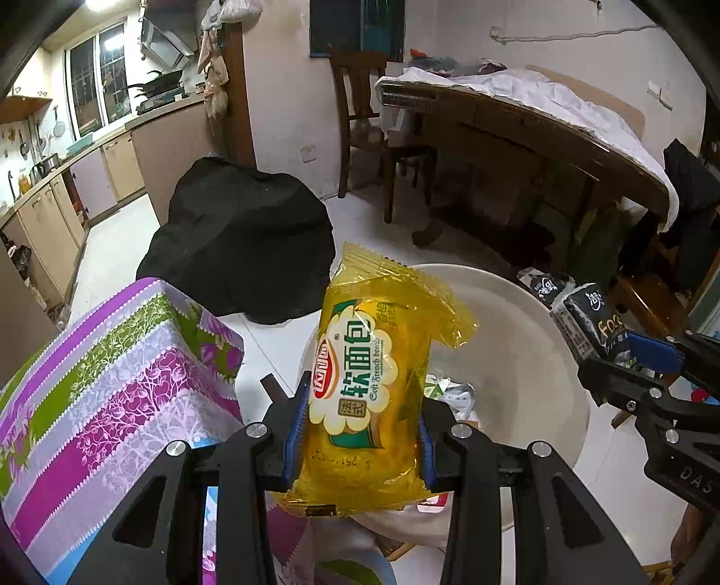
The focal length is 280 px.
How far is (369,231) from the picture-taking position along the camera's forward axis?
134.8 centimetres

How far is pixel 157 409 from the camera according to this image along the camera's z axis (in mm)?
211

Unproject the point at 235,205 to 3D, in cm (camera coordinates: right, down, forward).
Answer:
(-47.4, -38.8, 93.2)

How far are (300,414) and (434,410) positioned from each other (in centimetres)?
4.7

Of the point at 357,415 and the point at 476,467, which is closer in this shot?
the point at 476,467

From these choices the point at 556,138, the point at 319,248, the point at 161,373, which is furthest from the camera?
the point at 319,248

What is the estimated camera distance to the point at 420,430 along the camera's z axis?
82mm

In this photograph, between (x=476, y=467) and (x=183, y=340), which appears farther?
(x=183, y=340)

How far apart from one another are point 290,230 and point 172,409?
3.135 feet

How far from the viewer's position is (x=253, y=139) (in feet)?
3.509

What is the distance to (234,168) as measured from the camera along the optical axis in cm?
109.1

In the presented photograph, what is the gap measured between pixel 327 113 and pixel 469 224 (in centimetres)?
96.4

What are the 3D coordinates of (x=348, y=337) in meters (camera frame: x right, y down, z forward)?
(-0.003, 0.010, 0.088)

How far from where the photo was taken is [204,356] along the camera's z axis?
0.414 metres

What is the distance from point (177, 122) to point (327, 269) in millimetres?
1131

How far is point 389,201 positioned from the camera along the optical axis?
4.355 ft

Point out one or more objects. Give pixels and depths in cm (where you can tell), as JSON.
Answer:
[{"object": "tissue pack", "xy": [594, 322]}, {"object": "yellow soft-bread wrapper", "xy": [374, 387], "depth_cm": 8.2}, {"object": "white bucket", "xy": [518, 360], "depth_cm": 24.6}]

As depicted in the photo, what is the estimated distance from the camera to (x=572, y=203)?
1140 mm
